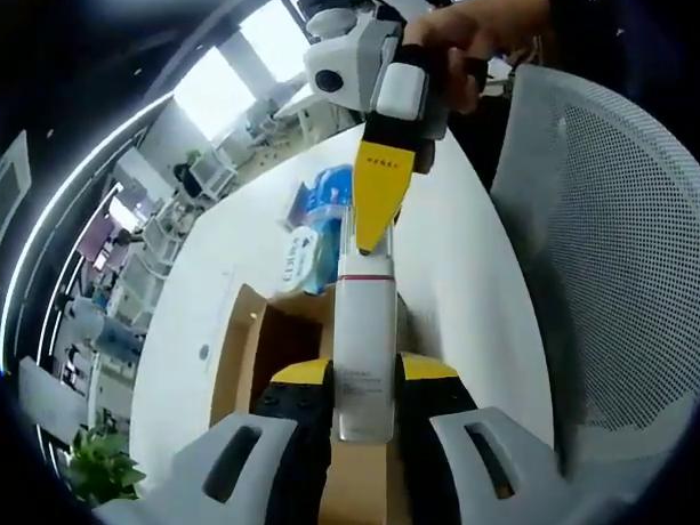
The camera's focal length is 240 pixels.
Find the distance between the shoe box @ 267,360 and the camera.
9.9 inches
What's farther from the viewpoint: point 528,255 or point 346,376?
point 528,255
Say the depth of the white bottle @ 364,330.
4.1 inches
